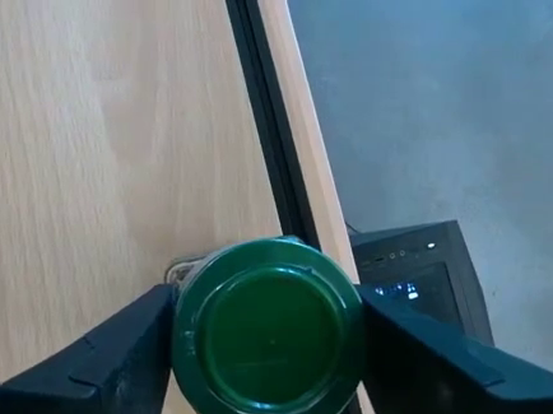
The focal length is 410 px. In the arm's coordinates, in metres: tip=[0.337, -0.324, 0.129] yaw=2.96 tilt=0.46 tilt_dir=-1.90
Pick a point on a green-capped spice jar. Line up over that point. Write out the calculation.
Green-capped spice jar: pixel (269, 338)
Spot straight below the gripper: (264, 300)
Offset right in the image ≈ -0.002 m
Offset up in the image ≈ -0.006 m
Image right, in the arm's axes = (cos(yaw), sin(yaw)) = (cos(2.96), sin(2.96)) = (-0.984, 0.181)
Image up, in the arm's axes = (-sin(yaw), cos(yaw)) = (-0.181, -0.984)
Move = offset right × image right + offset up × image up = -0.002 × (-0.984, 0.181) + (-0.006) × (-0.181, -0.984) = (0.003, 0.006) m
Target = tip + move = (0.337, -0.324) + (0.003, 0.006) = (0.340, -0.318) m
Length of the move = √(0.003² + 0.006²) = 0.007 m
Lined up before the move (within 0.02 m)? 0.007 < 0.02, so yes
